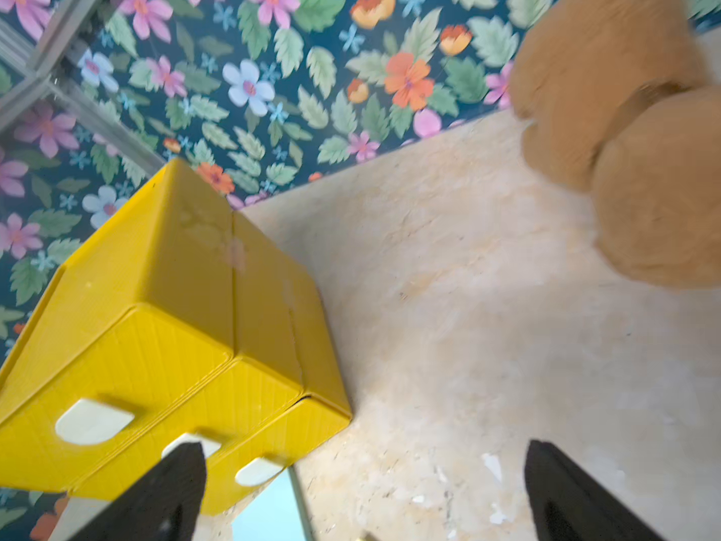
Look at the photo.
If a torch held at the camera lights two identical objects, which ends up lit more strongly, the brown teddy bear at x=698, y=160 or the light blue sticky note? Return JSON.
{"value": "the brown teddy bear"}

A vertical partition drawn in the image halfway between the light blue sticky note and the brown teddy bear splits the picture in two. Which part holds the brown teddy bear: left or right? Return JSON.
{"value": "right"}

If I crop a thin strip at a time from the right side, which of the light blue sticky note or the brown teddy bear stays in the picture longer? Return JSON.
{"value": "the light blue sticky note"}

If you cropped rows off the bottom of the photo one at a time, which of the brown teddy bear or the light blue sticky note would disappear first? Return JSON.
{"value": "the light blue sticky note"}

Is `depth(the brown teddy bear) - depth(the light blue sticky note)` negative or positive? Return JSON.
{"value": "negative"}

